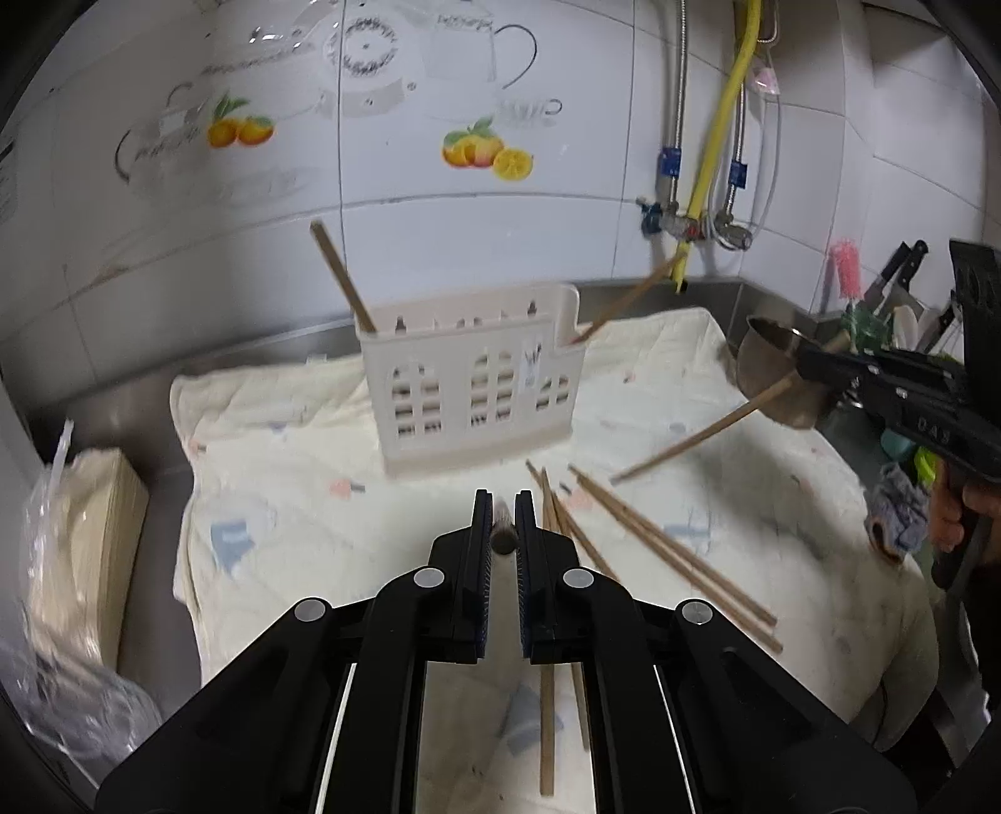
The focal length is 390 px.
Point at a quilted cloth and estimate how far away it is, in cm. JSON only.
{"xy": [301, 539], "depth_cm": 26.8}
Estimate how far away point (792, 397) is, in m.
0.387
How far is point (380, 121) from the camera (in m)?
0.267
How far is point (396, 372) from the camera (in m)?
0.273
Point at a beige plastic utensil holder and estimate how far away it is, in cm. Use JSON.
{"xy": [476, 401], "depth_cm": 31.3}
